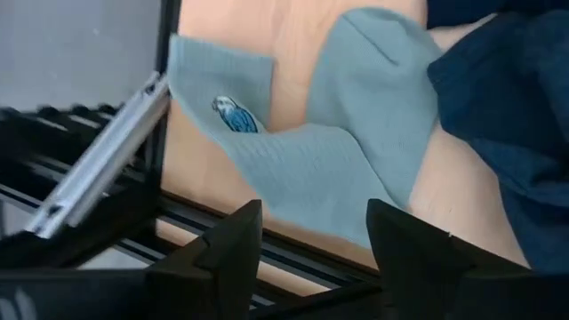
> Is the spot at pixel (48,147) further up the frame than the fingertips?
yes
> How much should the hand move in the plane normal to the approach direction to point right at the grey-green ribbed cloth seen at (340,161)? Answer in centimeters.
3.5 to the right; 2.7 down
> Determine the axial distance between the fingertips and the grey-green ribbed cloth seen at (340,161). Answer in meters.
0.126
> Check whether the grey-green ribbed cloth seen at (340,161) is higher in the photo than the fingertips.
yes
